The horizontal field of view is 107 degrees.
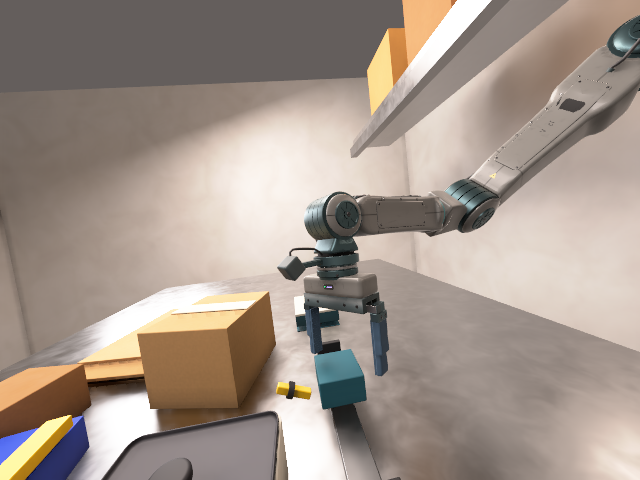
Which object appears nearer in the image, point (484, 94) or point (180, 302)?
point (180, 302)

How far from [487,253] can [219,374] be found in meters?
1.96

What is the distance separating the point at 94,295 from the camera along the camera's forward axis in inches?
93.74

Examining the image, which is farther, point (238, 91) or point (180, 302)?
point (238, 91)

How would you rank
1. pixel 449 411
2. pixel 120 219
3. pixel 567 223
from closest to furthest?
pixel 449 411
pixel 567 223
pixel 120 219

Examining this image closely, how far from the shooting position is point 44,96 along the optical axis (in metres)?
2.23

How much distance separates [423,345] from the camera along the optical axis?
1.828ft

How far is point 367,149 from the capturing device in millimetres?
2657

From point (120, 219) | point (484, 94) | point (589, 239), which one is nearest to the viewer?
point (589, 239)

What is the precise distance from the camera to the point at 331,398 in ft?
1.17

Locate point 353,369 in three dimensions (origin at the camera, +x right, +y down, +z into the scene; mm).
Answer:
(53, 206, 377)

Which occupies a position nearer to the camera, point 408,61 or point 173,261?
point 408,61

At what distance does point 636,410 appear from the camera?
334 mm

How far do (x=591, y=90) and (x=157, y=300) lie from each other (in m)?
1.74

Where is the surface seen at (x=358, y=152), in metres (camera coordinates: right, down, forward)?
(0.285, -0.647, 1.751)

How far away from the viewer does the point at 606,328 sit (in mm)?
1129

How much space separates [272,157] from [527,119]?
6.801ft

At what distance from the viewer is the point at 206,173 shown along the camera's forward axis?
245.4 cm

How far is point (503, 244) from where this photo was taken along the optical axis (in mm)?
1621

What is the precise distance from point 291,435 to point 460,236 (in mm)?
2102

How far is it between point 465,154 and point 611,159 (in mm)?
886

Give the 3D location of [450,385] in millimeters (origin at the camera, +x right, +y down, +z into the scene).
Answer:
(232, 259, 422)

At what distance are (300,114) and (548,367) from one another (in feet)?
8.89
